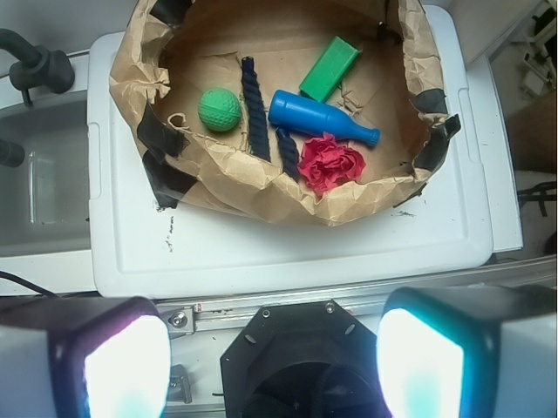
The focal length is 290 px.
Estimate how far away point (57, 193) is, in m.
0.321
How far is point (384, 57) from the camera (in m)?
0.297
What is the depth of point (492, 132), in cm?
29.3
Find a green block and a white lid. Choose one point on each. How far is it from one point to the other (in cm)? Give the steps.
Green block: at (330, 70), depth ≈ 28.1 cm
White lid: at (287, 247), depth ≈ 28.8 cm
Difference across the image ≈ 18.2 cm
Depth difference = 28.8 - 28.1 = 0.7 cm
Distance = √(difference across the image² + depth difference²) = √(18.2² + 0.7²) = 18.2 cm
